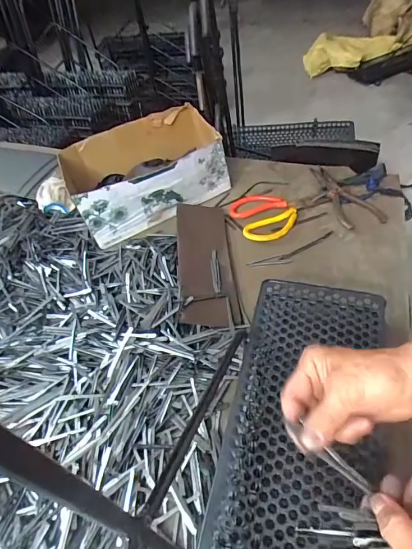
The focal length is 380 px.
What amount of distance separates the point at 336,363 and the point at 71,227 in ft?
1.931

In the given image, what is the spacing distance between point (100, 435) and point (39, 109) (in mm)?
1204

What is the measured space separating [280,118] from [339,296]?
2379 mm

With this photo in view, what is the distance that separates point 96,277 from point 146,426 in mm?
284

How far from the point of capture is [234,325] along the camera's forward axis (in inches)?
20.83

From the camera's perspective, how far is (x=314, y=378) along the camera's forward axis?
317 millimetres

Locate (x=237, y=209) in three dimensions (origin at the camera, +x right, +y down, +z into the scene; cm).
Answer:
(5.8, -11.9, 69.0)

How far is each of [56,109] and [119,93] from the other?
10.83 inches

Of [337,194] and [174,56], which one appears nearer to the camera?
[337,194]

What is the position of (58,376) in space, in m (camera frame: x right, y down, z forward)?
(-0.197, 0.136, 0.508)

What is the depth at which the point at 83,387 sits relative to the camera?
1.605 ft

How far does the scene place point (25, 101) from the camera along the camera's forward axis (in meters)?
1.317

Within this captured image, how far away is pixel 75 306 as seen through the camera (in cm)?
60.4

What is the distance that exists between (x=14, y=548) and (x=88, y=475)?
90mm

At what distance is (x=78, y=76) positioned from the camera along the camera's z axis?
1.496 metres

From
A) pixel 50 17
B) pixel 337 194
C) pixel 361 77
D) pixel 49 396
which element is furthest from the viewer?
pixel 361 77

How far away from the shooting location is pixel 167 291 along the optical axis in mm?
573

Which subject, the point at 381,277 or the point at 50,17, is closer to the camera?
the point at 381,277

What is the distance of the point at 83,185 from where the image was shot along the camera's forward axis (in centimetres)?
81.0

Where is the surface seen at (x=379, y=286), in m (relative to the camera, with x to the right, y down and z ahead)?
(0.244, 0.016, 0.534)

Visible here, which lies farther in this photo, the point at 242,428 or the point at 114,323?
the point at 114,323

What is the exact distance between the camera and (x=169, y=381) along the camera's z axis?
47.3cm

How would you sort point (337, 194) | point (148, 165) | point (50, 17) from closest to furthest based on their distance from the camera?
point (337, 194) < point (148, 165) < point (50, 17)
